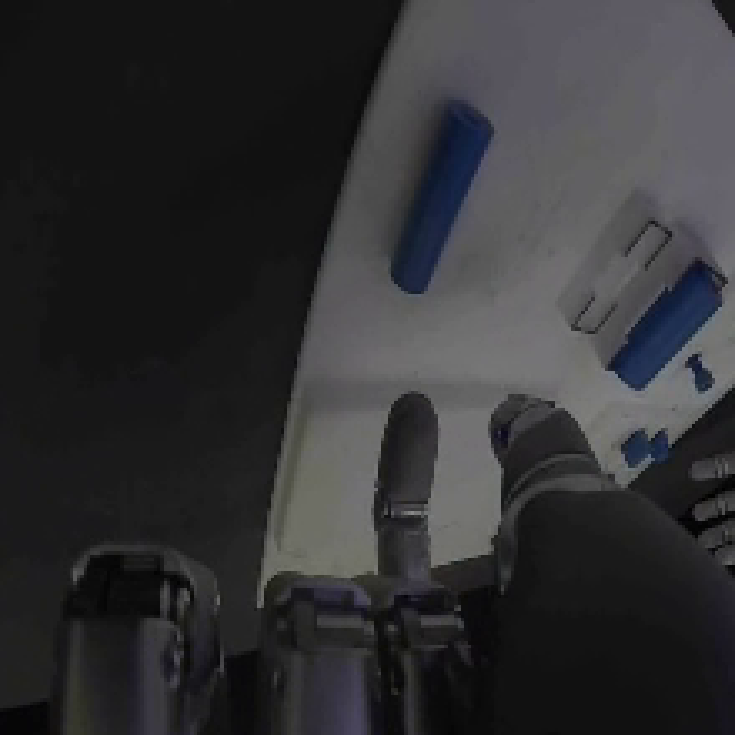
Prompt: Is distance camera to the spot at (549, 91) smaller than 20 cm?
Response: yep

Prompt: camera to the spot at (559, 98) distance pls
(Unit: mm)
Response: 131 mm

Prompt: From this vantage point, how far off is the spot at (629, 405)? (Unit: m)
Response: 0.285 m

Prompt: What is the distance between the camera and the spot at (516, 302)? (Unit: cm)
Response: 18.9 cm

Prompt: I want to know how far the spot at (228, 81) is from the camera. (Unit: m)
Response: 0.117 m

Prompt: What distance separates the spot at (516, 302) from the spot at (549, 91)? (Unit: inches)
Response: 3.1 in

